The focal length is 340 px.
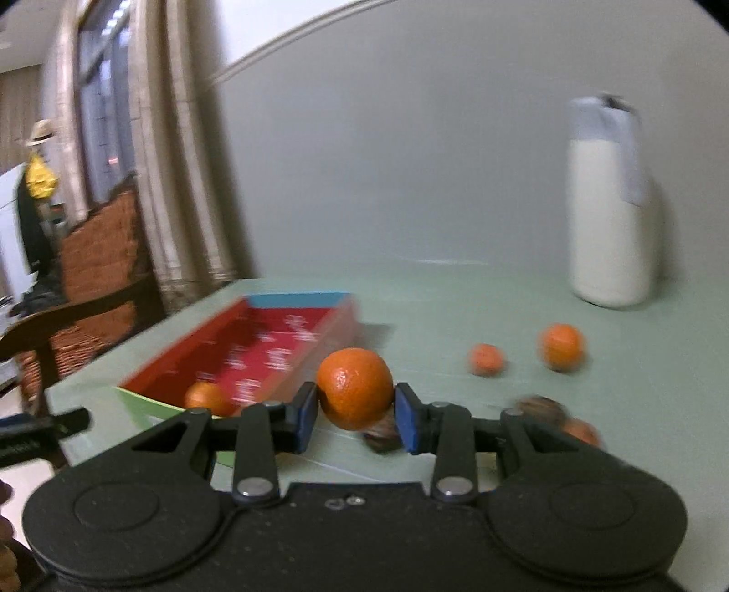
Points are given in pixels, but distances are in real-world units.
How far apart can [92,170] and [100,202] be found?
627 mm

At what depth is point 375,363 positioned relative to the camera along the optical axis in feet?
0.428

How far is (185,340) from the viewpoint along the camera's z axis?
359mm

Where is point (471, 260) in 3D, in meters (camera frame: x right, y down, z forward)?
(0.200, -0.087, 0.561)

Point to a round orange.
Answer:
(354, 387)

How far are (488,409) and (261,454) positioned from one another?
0.754 feet

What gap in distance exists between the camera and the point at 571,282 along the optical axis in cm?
44.9

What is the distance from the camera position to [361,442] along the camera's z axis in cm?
25.0

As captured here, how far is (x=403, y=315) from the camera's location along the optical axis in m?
0.457

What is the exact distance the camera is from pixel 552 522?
0.135ft

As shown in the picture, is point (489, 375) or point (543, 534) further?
point (489, 375)

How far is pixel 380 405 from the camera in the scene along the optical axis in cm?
12.5

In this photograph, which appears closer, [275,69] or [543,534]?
[543,534]

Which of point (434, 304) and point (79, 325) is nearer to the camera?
point (434, 304)

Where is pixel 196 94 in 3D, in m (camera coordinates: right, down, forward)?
(-0.437, -0.588, 0.710)

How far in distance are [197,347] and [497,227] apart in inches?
18.97

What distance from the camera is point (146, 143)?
2.155 feet

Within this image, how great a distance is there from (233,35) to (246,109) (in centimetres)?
24.5

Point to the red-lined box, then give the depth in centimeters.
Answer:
(255, 346), 43.3 centimeters
